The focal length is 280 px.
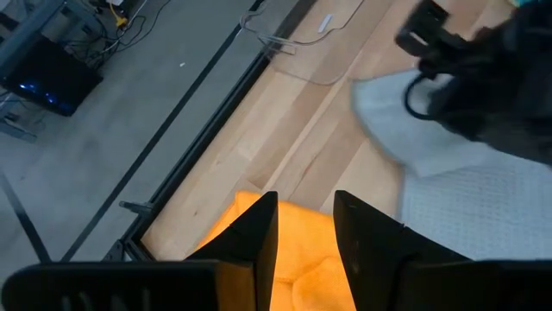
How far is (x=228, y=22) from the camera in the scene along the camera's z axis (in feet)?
7.051

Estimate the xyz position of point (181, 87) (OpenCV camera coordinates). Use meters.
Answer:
(-0.715, -0.518, 2.051)

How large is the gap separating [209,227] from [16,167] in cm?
304.3

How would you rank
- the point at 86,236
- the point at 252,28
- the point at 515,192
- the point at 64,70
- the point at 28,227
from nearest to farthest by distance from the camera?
the point at 515,192 → the point at 252,28 → the point at 86,236 → the point at 28,227 → the point at 64,70

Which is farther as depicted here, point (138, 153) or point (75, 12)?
point (75, 12)

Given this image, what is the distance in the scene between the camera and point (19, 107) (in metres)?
2.653

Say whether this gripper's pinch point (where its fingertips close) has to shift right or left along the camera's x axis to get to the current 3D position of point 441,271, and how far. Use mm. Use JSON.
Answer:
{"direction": "right", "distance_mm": 17}

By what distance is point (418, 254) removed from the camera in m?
0.061

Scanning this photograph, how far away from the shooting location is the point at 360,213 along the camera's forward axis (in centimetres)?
8.3

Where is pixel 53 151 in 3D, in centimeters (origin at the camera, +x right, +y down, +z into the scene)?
(-192.9, -5.5, 237.0)

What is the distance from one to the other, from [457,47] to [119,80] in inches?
107.11

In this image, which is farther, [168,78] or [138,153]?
[168,78]

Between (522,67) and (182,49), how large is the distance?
2392mm

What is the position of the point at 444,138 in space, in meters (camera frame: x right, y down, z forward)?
(0.216, -0.025, 0.360)

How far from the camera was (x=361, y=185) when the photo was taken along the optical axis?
0.377 meters

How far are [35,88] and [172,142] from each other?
1.453m

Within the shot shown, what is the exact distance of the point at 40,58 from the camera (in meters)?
2.251

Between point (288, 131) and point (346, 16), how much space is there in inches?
9.88

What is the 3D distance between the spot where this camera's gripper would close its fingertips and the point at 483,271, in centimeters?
7.4

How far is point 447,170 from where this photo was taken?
34.4 centimetres

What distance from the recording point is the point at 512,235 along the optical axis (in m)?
0.294

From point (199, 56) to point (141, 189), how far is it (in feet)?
3.485

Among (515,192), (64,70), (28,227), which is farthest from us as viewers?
(64,70)

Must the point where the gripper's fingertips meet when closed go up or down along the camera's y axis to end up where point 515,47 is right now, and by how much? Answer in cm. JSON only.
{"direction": "up", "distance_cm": 9.8}

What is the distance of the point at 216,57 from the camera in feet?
6.683

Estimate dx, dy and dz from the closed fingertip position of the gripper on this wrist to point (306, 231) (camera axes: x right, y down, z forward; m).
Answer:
(0.027, 0.077, 0.257)
